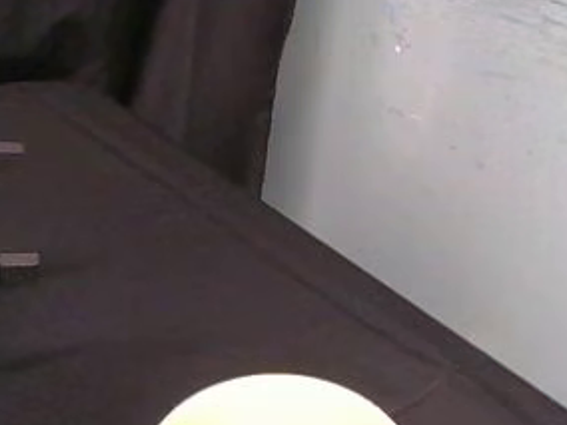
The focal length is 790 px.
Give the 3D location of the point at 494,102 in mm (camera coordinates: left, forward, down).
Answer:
(-204, 799, -106)

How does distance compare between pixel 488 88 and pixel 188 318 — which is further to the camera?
pixel 488 88

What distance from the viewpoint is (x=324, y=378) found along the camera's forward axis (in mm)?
481

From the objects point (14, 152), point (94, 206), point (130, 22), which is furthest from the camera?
point (130, 22)

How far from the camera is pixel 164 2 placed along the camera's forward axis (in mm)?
903

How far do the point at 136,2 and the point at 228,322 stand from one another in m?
0.483

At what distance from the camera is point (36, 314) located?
0.500 m

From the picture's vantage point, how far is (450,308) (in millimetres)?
892

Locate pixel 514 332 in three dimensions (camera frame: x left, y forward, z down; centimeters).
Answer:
(-23.9, 82.8, 12.6)

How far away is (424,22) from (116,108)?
331 mm

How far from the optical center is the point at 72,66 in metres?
0.873

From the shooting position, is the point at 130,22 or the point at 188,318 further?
the point at 130,22

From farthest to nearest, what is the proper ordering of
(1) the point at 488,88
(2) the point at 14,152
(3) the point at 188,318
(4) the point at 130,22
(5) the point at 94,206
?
(4) the point at 130,22 > (1) the point at 488,88 > (5) the point at 94,206 > (3) the point at 188,318 > (2) the point at 14,152

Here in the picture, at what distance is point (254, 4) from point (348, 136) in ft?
0.649

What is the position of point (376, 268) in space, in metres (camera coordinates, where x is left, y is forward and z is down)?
(-0.113, 0.976, 0.070)

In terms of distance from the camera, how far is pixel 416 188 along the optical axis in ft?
2.950

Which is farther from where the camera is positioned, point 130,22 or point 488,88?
point 130,22

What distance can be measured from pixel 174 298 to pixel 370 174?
0.464 metres

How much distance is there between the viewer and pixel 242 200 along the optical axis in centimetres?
67.5

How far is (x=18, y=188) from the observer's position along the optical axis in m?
0.645

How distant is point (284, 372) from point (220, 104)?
19.63 inches

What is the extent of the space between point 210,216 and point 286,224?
0.062 m

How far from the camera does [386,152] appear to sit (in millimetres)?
926
